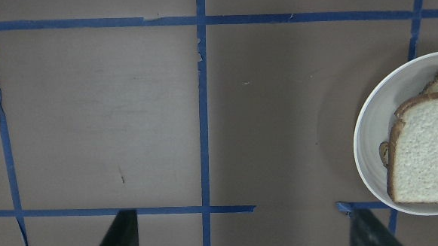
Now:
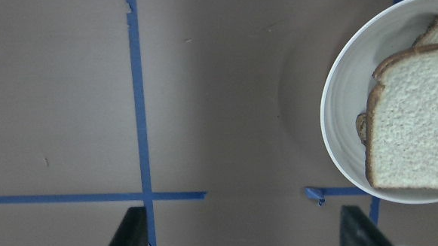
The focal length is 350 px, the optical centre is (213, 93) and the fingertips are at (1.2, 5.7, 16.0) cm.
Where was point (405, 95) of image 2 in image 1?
[421, 130]
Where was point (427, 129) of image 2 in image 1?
[437, 156]
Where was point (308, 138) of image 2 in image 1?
[340, 161]
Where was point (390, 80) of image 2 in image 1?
[409, 118]
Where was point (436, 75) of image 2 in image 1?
out of view
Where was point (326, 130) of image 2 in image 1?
[358, 156]
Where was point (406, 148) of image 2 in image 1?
[421, 171]
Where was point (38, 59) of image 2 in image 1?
[123, 96]
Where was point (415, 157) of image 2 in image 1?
[428, 178]
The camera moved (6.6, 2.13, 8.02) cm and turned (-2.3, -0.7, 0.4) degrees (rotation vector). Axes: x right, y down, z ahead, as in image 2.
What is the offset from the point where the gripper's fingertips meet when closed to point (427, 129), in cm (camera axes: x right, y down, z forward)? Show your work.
Match in image 1: (437, 156)
Lens distortion: small
Corrected for the turn = (437, 156) rotated by (2.3, 0.7, -0.4) degrees = (442, 140)
Parallax in x = 442 − 427 = 15 px
Pixels from centre = 442 − 213 = 229 px
Depth = (focal length × move right − pixels from centre × move ahead) / parallax = (350 × 6.6 − 229 × 8.02) / 15 = (2310 − 1836.58) / 15 = 473.42 / 15 = 31.6 cm
Right of the camera = (x − centre x) × depth / focal length = (427 − 213) × 31.6 / 350 = 19.3 cm
Down from the camera = (y − centre y) × depth / focal length = (129 − 93) × 31.6 / 350 = 3.3 cm
Offset = (right, down, depth) − fingertips = (19.3, 3.3, 31.6) − (1.2, 5.7, 16.0) = (18.1, -2.4, 15.6) cm
Between the fingers? no
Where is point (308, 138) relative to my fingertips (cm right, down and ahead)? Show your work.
Match in image 1: (340, 161)
Lens distortion: small
Corrected for the turn = (340, 161) rotated by (2.3, 0.7, -0.4) degrees = (344, 146)
Parallax in x = 344 − 308 = 36 px
Pixels from centre = 344 − 213 = 131 px
Depth = (focal length × move right − pixels from centre × move ahead) / parallax = (350 × 6.6 − 131 × 8.02) / 36 = (2310 − 1050.62) / 36 = 1259.38 / 36 = 35.0 cm
Right of the camera = (x − centre x) × depth / focal length = (308 − 213) × 35.0 / 350 = 9.5 cm
Down from the camera = (y − centre y) × depth / focal length = (138 − 93) × 35.0 / 350 = 4.5 cm
Offset = (right, down, depth) − fingertips = (9.5, 4.5, 35.0) − (1.2, 5.7, 16.0) = (8.3, -1.2, 19.0) cm
Between the fingers? no
